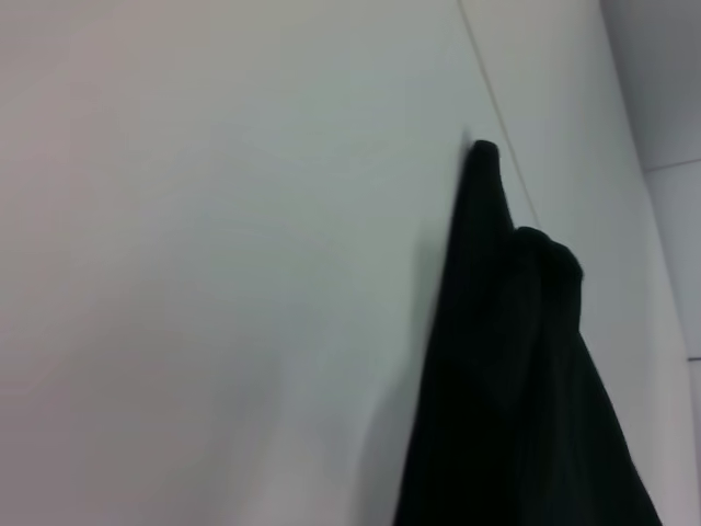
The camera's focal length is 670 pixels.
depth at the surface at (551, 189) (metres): 0.473
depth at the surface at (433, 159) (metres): 0.283
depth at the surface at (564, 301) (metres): 0.289
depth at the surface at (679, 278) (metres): 1.099
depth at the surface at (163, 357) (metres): 0.134
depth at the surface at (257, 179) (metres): 0.171
